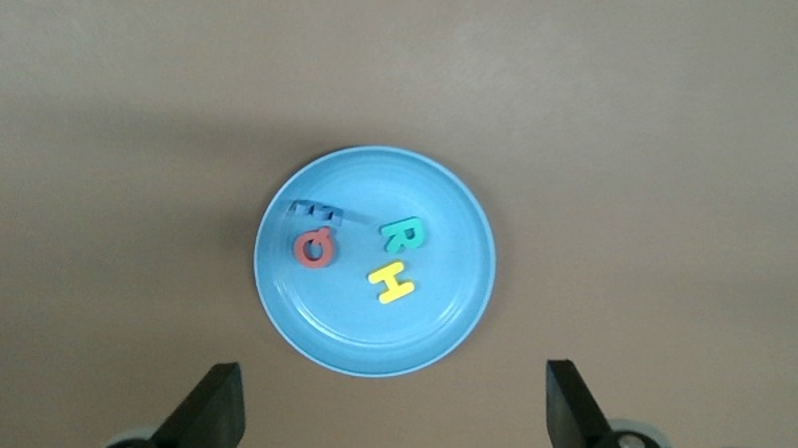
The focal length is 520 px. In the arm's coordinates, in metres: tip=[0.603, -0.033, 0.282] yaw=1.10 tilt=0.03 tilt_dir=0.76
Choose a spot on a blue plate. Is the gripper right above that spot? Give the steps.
Blue plate: at (360, 319)
Where the gripper would land: (403, 210)
Offset right in the image ≈ -0.039 m
Offset up in the image ≈ -0.096 m
Image right, in the arm's axes = (cos(yaw), sin(yaw)) = (cos(1.10), sin(1.10)) = (0.454, 0.891)
Image up, in the arm's axes = (-sin(yaw), cos(yaw)) = (-0.891, 0.454)
Move = offset right × image right + offset up × image up = -0.039 × (0.454, 0.891) + (-0.096) × (-0.891, 0.454) = (0.068, -0.078) m
Goal = tip + move = (0.603, -0.033) + (0.068, -0.078) = (0.671, -0.111) m
Distance to move = √(0.068² + (-0.078)²) = 0.103 m
Lined up (within 0.02 m)? 0.103 ≥ 0.02, so no
